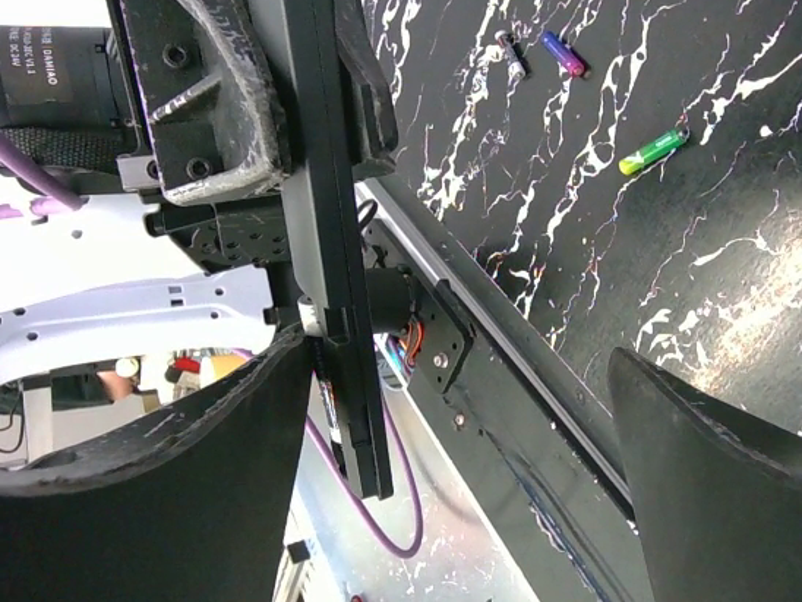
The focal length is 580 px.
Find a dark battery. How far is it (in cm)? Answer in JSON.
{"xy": [511, 57], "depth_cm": 43.1}
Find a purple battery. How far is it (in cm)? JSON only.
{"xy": [561, 51], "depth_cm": 39.1}
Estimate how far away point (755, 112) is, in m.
0.299
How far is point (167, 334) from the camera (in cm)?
40.8
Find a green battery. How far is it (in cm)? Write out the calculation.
Location: (651, 153)
Edges: (620, 172), (687, 131)
Apparent span = sqrt((687 - 620)^2 + (172 - 131)^2) = 79 px
Actual span: about 4.5 cm
Depth = focal length * actual span / apparent span = 580 * 4.5 / 79 = 33.0 cm
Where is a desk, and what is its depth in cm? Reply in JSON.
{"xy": [761, 223], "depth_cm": 29.9}
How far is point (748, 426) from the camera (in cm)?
9.0
